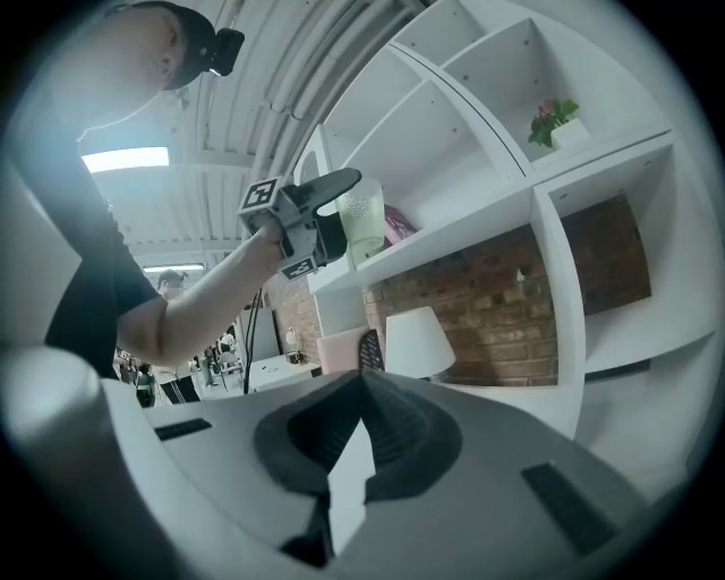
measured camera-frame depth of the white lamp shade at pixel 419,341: 42.3 cm
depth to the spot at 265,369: 164.8 cm
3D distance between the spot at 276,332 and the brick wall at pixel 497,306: 280.3 cm
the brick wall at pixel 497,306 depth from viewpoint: 43.8 cm
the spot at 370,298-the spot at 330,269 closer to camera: The spot at 330,269
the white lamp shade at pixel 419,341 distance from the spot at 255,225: 44.0 cm
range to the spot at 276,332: 251.8 cm
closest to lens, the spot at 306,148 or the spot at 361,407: The spot at 361,407
